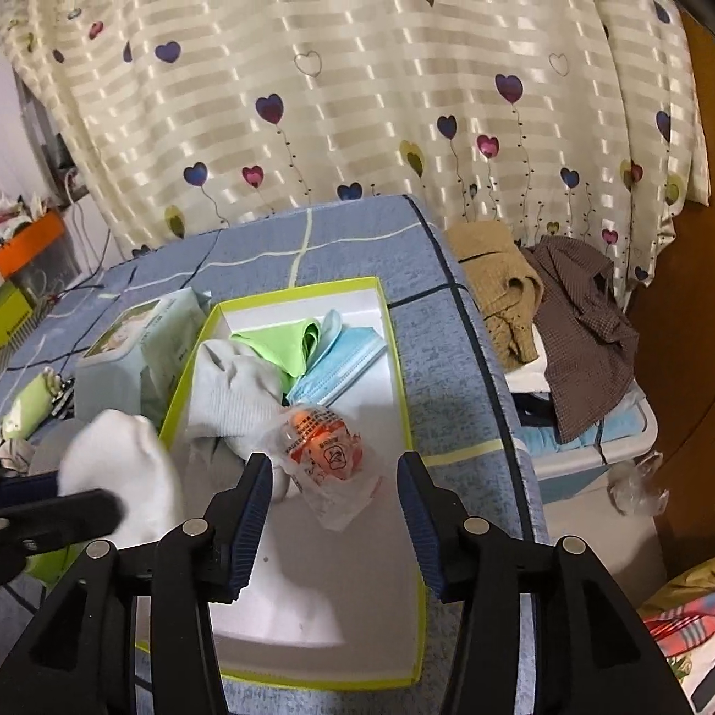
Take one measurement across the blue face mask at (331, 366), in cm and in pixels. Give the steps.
Real span ≈ 2.9 cm
Edges: (321, 355), (351, 386)
Apparent span = √((351 − 321)² + (386 − 355)²) = 43 px
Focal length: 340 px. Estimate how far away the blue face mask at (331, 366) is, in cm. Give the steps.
Distance from the camera = focal length × real span ÷ apparent span = 340 × 2.9 ÷ 43 = 22.9 cm
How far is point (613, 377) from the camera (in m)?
0.483
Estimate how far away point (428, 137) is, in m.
0.467
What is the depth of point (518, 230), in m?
0.624
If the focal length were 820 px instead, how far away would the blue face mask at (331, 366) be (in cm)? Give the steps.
Distance from the camera = focal length × real span ÷ apparent span = 820 × 2.9 ÷ 43 = 55.3 cm
